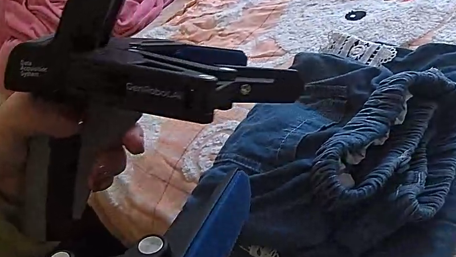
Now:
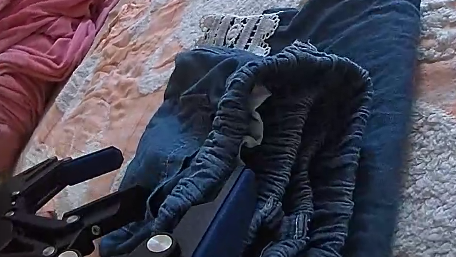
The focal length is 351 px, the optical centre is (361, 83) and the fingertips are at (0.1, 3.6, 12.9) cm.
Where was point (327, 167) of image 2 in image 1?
[438, 150]
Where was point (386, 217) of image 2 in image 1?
out of view
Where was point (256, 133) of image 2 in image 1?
[401, 116]
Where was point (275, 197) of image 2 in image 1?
[407, 158]
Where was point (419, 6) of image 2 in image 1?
out of view
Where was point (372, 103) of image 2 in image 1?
out of view
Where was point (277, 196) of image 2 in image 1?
[409, 158]
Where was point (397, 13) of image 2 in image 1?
out of view
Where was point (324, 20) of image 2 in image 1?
[435, 62]
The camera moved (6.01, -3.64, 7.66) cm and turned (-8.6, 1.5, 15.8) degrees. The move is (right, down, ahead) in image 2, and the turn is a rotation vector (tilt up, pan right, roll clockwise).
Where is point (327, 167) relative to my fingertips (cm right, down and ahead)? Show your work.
In image 1: (438, 150)
Lens distortion: small
Without the rotation = (438, 150) rotated by (8.6, -1.5, -15.8) degrees = (435, 75)
Disparity in x = 435 - 327 = 108 px
Pixels from centre = 435 - 361 = 74 px
Depth = (focal length * move right - pixels from centre * move ahead) / disparity = (351 * 6.01 - 74 * 7.66) / 108 = (2109.51 - 566.84) / 108 = 1542.67 / 108 = 14.3 cm
Right of the camera = (x - centre x) * depth / focal length = (327 - 361) * 14.3 / 351 = -1.4 cm
Down from the camera = (y - centre y) * depth / focal length = (167 - 83) * 14.3 / 351 = 3.4 cm
Offset = (right, down, depth) - fingertips = (-1.4, 3.4, 14.3) - (0.1, 3.6, 12.9) = (-1.5, -0.2, 1.4) cm
Would the fingertips close on that exact spot? maybe
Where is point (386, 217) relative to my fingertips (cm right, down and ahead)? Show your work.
In image 1: out of view, so can't triangulate
Estimated depth ~ 13.3 cm
Right of the camera ~ 1.0 cm
Down from the camera ~ 5.3 cm
Offset = (right, down, depth) - fingertips = (1.0, 5.3, 13.3) - (0.1, 3.6, 12.9) = (0.9, 1.7, 0.4) cm
Would the fingertips close on that exact spot? maybe
